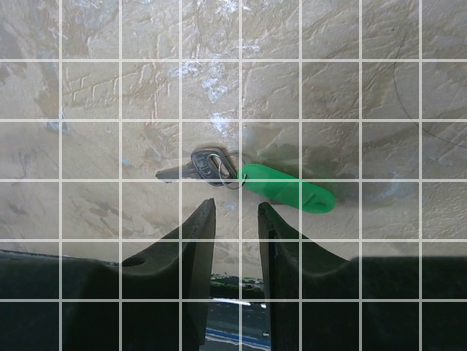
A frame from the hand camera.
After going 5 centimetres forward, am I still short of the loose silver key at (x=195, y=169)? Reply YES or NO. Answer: NO
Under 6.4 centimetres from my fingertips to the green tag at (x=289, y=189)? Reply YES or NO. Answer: YES
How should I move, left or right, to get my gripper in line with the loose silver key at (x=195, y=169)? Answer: left
